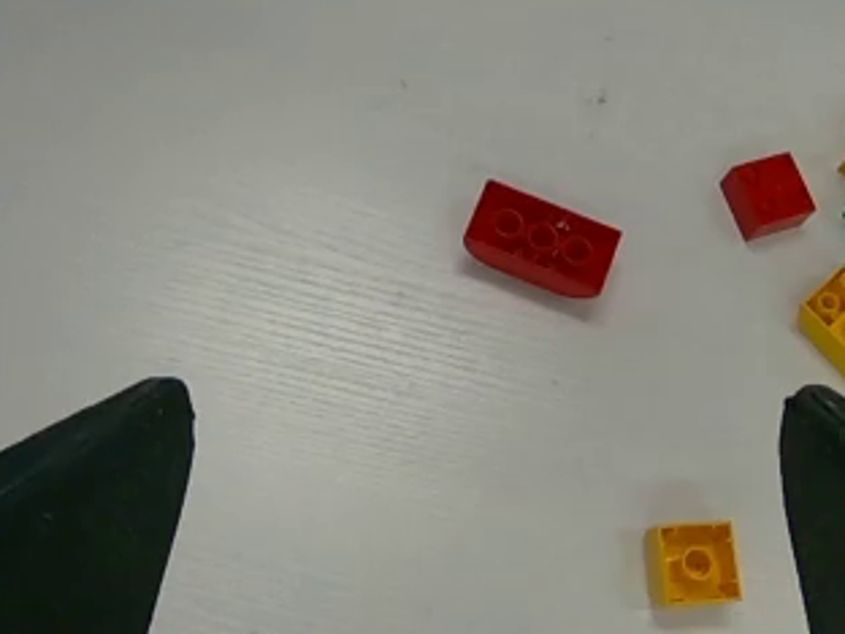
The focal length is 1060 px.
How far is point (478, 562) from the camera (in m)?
0.425
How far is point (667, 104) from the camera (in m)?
0.515
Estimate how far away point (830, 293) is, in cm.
47.4
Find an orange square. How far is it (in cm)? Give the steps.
Pixel: (694, 562)
Edges: (648, 567), (738, 563)
Size in the image = sqrt((738 - 648)^2 + (567 - 563)^2) = 90 px
Real size: about 3.6 cm
Distance from the camera = focal length * real size / size in the image = 1060 * 3.6 / 90 = 42.4 cm
